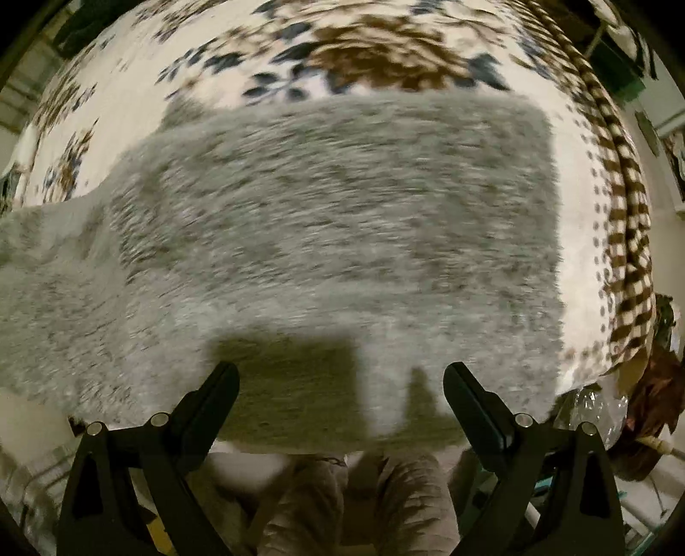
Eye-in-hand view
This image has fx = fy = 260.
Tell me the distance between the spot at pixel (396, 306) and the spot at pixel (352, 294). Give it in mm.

27 millimetres

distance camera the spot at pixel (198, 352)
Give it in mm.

160 millimetres

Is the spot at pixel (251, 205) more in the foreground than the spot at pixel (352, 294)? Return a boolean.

True

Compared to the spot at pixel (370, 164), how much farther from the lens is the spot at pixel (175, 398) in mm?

40 millimetres

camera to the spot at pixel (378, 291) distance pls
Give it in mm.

156 millimetres

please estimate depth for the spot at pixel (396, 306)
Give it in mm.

157 millimetres

